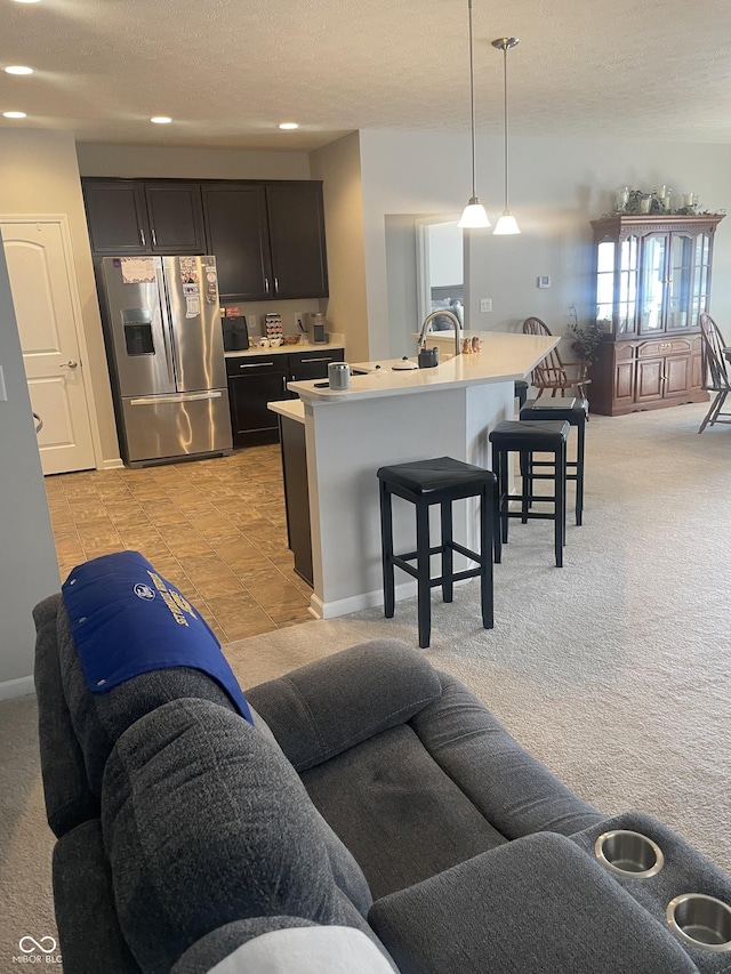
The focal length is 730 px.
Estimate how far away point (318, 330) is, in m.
7.350
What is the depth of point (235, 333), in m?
6.973
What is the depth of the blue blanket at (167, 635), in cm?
107.1
